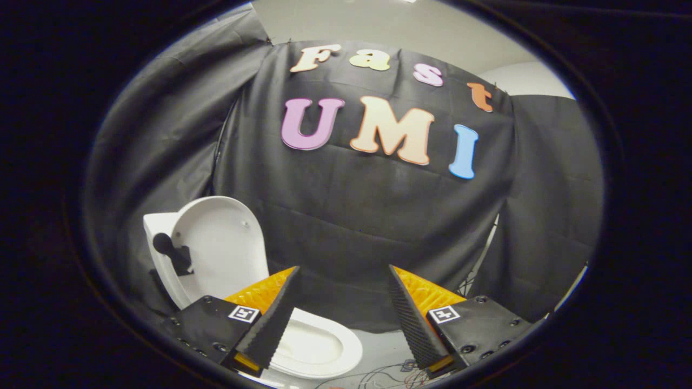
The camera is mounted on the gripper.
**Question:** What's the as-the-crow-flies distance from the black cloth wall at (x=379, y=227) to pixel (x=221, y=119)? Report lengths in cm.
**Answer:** Around 95.6cm

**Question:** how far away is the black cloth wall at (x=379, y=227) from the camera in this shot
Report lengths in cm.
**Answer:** Around 72.5cm

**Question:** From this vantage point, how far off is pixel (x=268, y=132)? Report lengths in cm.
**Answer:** Around 73.4cm

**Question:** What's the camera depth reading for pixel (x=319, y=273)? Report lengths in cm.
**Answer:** Around 76.7cm

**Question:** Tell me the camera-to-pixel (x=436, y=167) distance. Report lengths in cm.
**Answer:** Around 68.3cm

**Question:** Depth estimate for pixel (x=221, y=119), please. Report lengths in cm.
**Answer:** Around 59.6cm

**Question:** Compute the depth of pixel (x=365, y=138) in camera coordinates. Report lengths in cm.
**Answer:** Around 68.4cm

